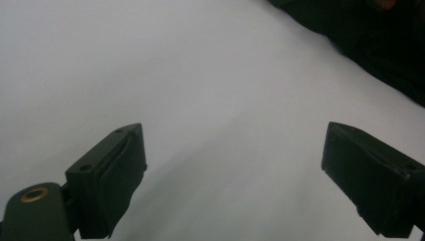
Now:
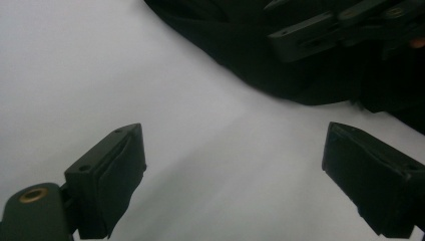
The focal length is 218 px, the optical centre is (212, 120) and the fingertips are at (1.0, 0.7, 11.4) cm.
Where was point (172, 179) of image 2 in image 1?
[172, 175]
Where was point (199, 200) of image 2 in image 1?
[199, 196]
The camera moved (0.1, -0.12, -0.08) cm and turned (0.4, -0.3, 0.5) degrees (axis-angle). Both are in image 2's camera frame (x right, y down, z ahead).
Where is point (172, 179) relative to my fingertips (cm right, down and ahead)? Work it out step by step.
Match in image 1: (172, 175)
Lens distortion: small
With the camera's turn undone = (172, 175) rotated by (-0.4, 0.3, -0.5) degrees = (174, 177)
Parallax in x = 174 − 172 = 2 px, too small to triangulate
Estimated depth ≈ 13.4 cm
Right of the camera = (x − centre x) × depth / focal length = (172 − 212) × 13.4 / 218 = -2.5 cm
Down from the camera = (y − centre y) × depth / focal length = (179 − 120) × 13.4 / 218 = 3.6 cm
Offset = (right, down, depth) − fingertips = (-2.5, 3.6, 13.4) − (1.0, 0.7, 11.4) = (-3.5, 2.9, 2.0) cm
If I closed now, would that point be between the fingertips? no
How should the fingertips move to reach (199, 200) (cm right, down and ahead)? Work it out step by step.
Match in image 1: (199, 196)
Lens distortion: small
With the camera's turn undone = (199, 196) rotated by (-0.4, 0.3, -0.5) degrees = (201, 198)
Parallax in x = 201 − 199 = 2 px, too small to triangulate
Estimated depth ≈ 13.0 cm
Right of the camera = (x − centre x) × depth / focal length = (199 − 212) × 13.0 / 218 = -0.8 cm
Down from the camera = (y − centre y) × depth / focal length = (200 − 120) × 13.0 / 218 = 4.8 cm
Offset = (right, down, depth) − fingertips = (-0.8, 4.8, 13.0) − (1.0, 0.7, 11.4) = (-1.8, 4.1, 1.6) cm
If I closed now, would that point be between the fingertips? no
